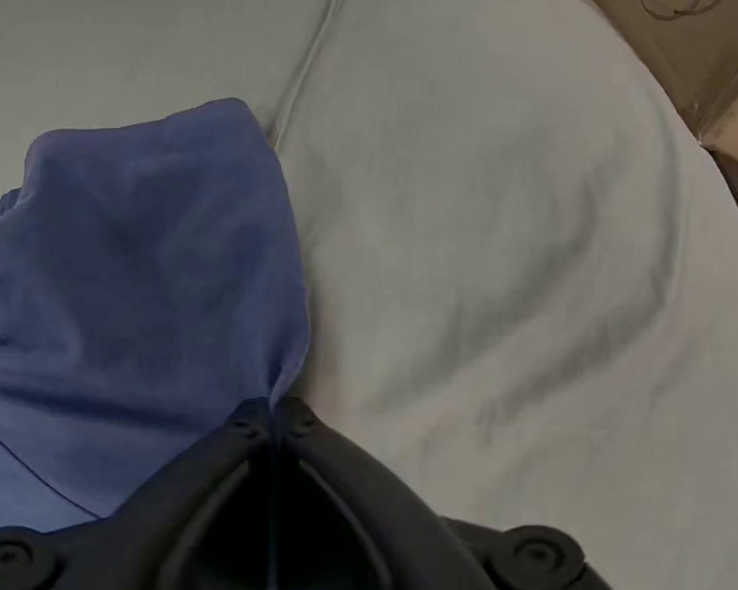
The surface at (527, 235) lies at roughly 17 centimetres from the camera.
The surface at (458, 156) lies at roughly 18 centimetres from the camera.
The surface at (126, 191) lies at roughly 12 centimetres from the camera.
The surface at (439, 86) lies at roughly 20 centimetres from the camera.
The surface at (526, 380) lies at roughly 15 centimetres from the camera.
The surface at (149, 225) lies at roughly 13 centimetres from the camera.
